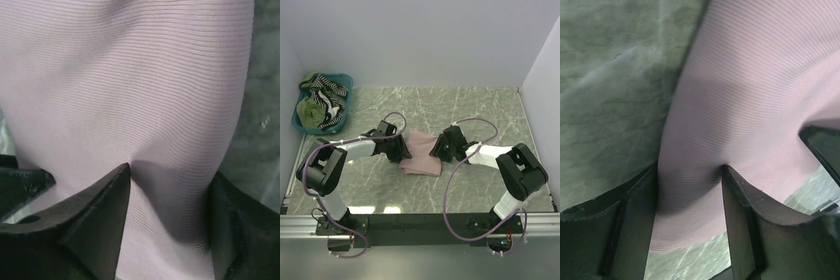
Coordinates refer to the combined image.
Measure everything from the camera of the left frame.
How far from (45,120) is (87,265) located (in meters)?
0.12

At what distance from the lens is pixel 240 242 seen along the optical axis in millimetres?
66

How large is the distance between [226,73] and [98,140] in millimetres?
88

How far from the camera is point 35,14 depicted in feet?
0.47

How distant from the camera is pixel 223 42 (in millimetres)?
94

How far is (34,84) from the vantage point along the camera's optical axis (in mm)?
172

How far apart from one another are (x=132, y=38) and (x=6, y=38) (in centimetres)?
8.6

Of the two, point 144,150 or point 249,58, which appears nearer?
point 249,58

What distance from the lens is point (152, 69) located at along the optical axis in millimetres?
120

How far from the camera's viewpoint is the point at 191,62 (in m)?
0.10

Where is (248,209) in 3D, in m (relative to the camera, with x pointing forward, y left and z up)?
(0.082, -0.034, -0.022)

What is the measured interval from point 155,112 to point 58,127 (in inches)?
3.05

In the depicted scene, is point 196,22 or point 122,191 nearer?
point 196,22

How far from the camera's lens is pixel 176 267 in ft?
0.50

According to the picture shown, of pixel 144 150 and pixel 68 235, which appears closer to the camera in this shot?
pixel 68 235

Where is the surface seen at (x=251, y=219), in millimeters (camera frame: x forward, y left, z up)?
(72, -31, -22)

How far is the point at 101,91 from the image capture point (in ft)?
0.47

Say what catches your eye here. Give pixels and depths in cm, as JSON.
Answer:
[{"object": "pink cloth", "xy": [116, 62], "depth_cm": 13.2}]
